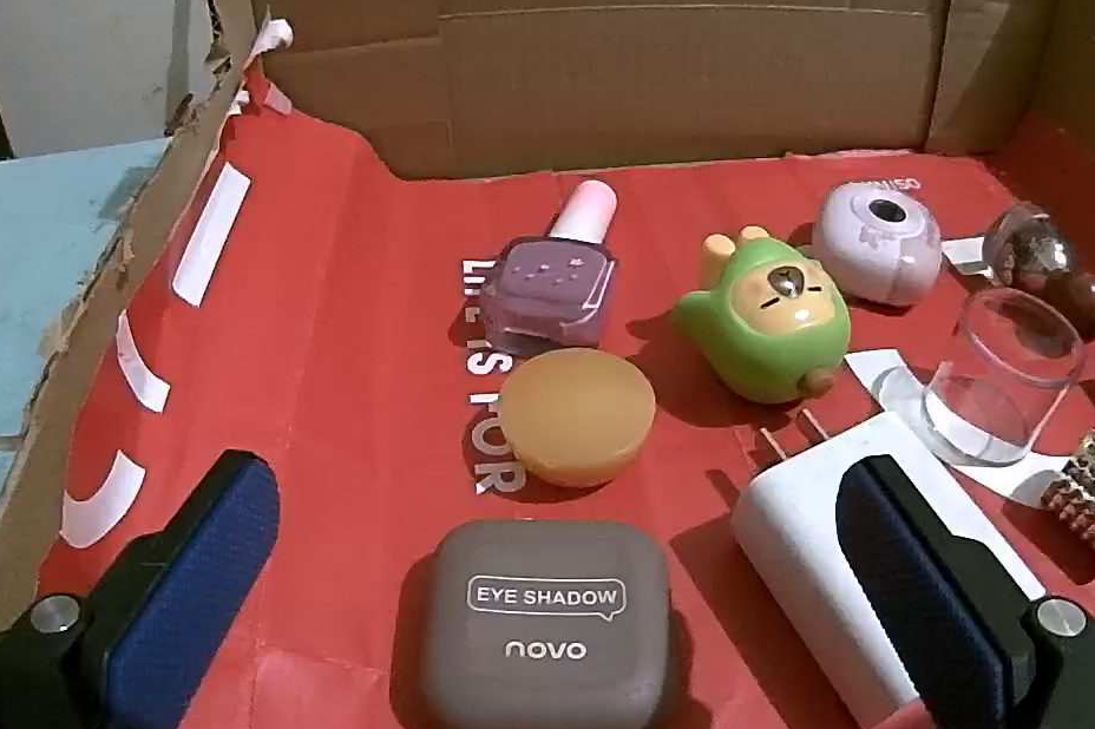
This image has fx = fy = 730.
To grasp the green dinosaur toy at (766, 317), the gripper must open about 4 centimetres.
The estimated depth of the grey compact at (549, 621) from the camera is 12 centimetres.
Of the green dinosaur toy at (766, 317) and the lilac nail polish bottle at (543, 296), the one in front from the camera's view is the green dinosaur toy.
